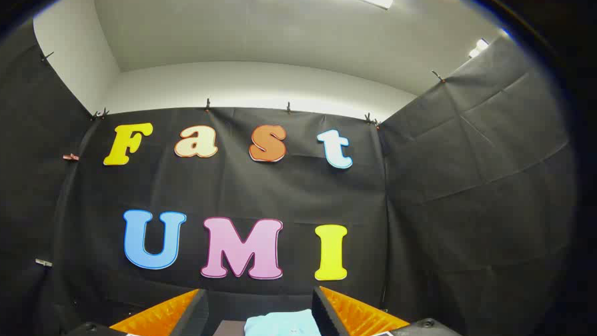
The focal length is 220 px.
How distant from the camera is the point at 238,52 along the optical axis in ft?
6.631

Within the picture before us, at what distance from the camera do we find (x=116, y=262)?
0.606 metres

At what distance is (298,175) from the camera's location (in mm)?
1066

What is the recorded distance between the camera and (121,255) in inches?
24.89

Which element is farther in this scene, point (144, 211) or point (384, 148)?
point (384, 148)

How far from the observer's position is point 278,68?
217.3 cm

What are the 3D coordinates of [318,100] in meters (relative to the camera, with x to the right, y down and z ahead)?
(0.205, -0.734, 1.975)

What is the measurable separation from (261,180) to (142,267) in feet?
2.315

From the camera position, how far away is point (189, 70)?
193.3 centimetres

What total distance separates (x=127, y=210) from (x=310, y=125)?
1.120 metres

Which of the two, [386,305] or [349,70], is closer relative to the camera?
[386,305]

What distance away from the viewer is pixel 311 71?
2279mm

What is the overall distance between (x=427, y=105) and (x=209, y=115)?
1.239m

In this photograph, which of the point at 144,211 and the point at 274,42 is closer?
the point at 144,211

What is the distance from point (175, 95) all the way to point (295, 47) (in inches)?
53.00

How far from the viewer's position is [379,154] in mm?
1270

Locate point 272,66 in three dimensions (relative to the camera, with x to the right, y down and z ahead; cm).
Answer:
(-23.9, -129.8, 217.9)
